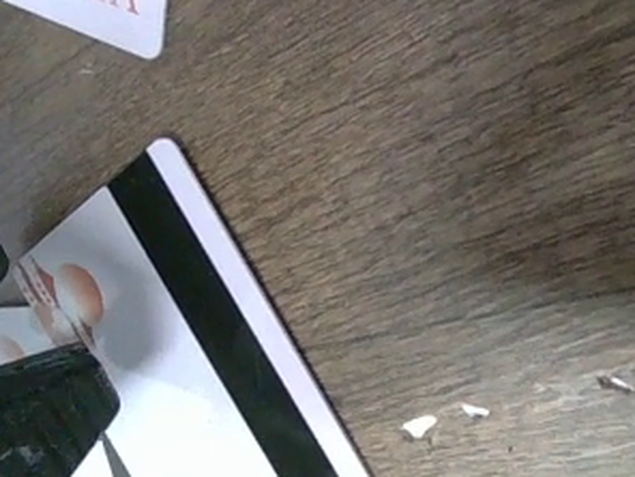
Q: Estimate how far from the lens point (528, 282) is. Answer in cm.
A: The camera is 11.2 centimetres from point (528, 282).
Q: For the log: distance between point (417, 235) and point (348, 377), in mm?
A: Looks like 28 millimetres.
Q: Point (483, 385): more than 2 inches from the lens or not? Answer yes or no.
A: yes
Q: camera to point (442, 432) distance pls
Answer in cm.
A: It's 12.7 centimetres away.
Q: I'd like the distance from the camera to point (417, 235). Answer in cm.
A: Looks like 12.1 centimetres.
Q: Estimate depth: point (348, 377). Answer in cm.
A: Point (348, 377) sits about 13.5 centimetres away.
